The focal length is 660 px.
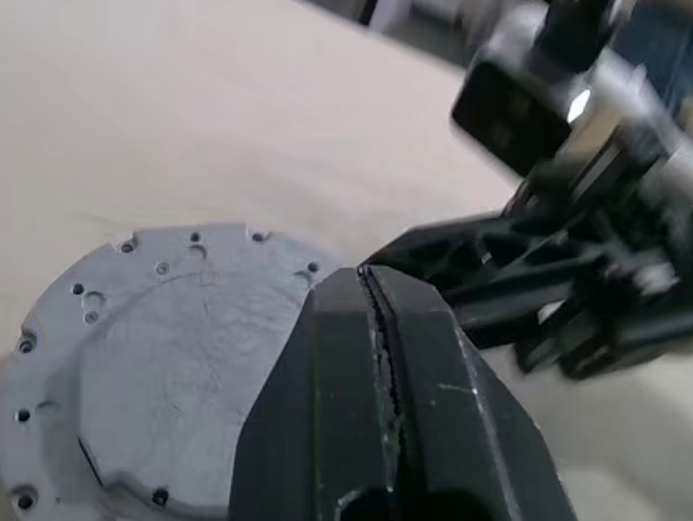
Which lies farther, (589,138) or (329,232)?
(329,232)

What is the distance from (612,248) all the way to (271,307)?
90mm

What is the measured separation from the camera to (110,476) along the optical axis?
0.425ft

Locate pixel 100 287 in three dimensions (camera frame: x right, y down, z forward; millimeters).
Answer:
(-62, 7, 162)

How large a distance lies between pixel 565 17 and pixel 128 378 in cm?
16.1

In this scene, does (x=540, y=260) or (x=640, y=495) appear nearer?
(x=540, y=260)

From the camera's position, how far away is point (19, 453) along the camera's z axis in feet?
0.433

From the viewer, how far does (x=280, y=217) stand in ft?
0.932

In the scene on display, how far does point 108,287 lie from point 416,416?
0.120 m

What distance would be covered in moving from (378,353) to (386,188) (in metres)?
0.269

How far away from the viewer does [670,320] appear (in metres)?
0.182

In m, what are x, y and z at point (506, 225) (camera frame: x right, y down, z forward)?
(0.041, -0.009, 0.172)

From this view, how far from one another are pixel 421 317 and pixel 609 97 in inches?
6.11

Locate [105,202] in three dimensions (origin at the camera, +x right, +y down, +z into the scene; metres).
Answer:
(-0.095, -0.023, 0.249)

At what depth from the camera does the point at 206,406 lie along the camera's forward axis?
142mm

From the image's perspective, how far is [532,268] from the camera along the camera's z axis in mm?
166

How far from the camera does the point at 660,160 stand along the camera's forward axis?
0.180 m

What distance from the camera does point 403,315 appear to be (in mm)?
76

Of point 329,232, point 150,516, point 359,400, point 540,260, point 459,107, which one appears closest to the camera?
point 359,400

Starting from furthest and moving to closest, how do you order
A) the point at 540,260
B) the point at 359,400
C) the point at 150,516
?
the point at 540,260, the point at 150,516, the point at 359,400

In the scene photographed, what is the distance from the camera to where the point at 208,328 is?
15.6 cm

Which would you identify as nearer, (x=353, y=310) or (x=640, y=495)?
(x=353, y=310)
